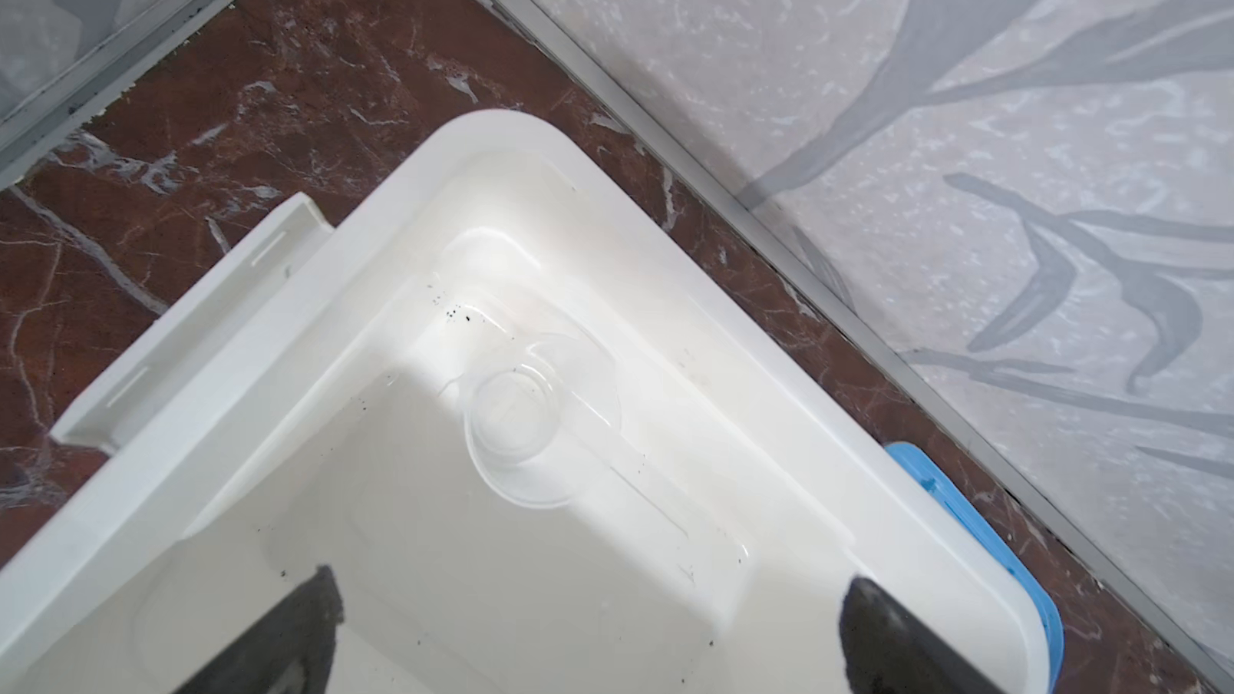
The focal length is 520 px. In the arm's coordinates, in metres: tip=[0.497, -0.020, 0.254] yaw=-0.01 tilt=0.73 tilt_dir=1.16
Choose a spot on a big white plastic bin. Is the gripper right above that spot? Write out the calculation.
Big white plastic bin: pixel (607, 632)
Where the gripper would land: (451, 484)
Gap right in the image: about 0.101 m
Gap up in the image: about -0.090 m
Image right, in the arm's axes = (cos(yaw), sin(yaw)) = (cos(-0.01), sin(-0.01)) = (1.000, -0.010)
Image up, in the arm's axes = (-sin(yaw), cos(yaw)) = (0.010, 1.000)
Move = gap right * image right + gap up * image up = 0.101 * (1.000, -0.010) + (-0.090) * (0.010, 1.000) = (0.100, -0.091) m
New position = tip + move = (0.497, -0.020) + (0.100, -0.091) = (0.597, -0.111) m
Length of the move = sqrt(0.100^2 + (-0.091)^2) = 0.135 m
Lined up (within 0.02 m)? 0.135 >= 0.02, so no
